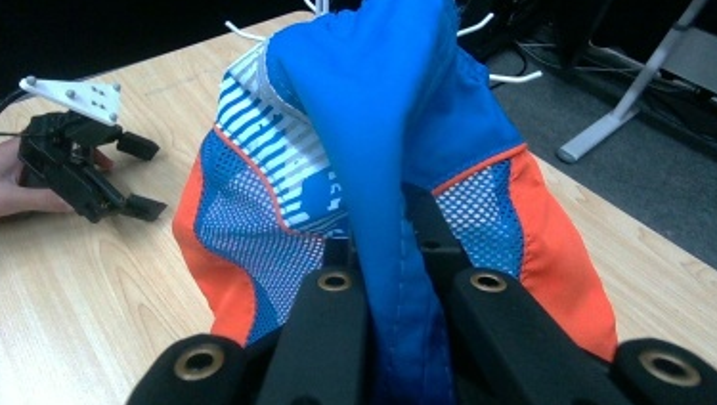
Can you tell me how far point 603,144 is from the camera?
1.520 m

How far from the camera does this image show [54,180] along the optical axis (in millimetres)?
355

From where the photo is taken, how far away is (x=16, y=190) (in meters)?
0.360

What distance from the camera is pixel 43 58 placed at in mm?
1354

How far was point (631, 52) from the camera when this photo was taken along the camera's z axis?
1874 millimetres

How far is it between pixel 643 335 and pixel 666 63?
139.8 centimetres

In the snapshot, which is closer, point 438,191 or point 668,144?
point 438,191

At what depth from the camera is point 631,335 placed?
396mm

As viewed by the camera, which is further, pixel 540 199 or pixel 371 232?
pixel 540 199

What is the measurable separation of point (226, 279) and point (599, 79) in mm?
2088

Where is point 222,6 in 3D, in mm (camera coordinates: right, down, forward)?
(-552, -797, 1655)

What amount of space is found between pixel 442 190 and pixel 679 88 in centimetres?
214.6

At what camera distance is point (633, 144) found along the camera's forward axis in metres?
1.535

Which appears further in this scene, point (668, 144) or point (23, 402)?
point (668, 144)

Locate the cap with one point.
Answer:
[371,132]

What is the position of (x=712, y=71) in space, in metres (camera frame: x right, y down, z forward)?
(1.121, -0.416, 1.342)

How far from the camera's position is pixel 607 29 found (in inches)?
74.90

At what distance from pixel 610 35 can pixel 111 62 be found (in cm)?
212.1
